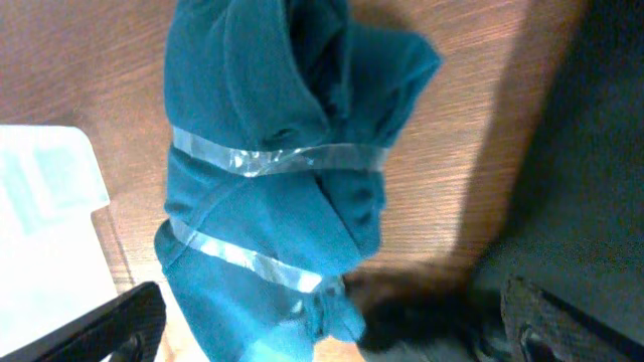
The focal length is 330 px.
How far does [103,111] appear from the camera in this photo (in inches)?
9.99

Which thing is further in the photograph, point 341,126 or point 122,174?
point 122,174

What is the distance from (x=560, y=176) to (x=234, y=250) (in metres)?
0.164

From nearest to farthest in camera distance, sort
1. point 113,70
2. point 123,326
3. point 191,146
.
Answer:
point 123,326 < point 191,146 < point 113,70

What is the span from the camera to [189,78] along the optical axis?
0.154 metres

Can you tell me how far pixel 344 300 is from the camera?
18.6cm

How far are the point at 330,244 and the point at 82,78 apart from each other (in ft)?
0.799

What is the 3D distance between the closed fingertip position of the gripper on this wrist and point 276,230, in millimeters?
64

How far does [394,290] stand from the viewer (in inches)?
8.32

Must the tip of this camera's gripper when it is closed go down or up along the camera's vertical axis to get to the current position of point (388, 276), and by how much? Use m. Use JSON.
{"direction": "down", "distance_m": 0.027}

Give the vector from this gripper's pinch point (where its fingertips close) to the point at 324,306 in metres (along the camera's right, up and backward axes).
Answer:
(0.003, -0.034, -0.082)

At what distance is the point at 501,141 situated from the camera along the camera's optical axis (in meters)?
0.174

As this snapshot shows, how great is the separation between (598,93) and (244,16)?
15.3cm

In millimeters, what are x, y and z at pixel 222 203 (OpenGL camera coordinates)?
(-48, -12, -164)

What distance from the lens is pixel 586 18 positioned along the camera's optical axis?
149 millimetres

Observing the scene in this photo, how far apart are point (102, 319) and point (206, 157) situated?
0.100m

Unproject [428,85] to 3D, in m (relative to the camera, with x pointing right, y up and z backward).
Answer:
(0.060, 0.052, -0.179)

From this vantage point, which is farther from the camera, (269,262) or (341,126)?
(269,262)

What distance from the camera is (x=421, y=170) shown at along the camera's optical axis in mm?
190

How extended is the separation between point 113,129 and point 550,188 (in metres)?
0.294

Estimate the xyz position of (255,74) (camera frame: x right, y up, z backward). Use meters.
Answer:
(-0.026, 0.042, -0.130)

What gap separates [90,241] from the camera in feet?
0.951

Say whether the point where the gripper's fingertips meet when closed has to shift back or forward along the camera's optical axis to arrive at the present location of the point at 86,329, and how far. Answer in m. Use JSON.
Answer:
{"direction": "back", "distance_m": 0.029}

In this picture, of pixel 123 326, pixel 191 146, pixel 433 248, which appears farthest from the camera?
pixel 433 248

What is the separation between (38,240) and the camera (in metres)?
0.311

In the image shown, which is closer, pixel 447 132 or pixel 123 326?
pixel 123 326

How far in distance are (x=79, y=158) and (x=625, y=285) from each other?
36.2 centimetres
